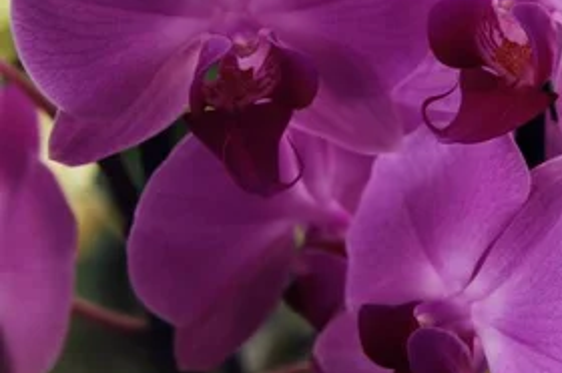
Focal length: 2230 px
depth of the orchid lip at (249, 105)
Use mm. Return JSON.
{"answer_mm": 497}
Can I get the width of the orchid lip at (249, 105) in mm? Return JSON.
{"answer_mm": 27}
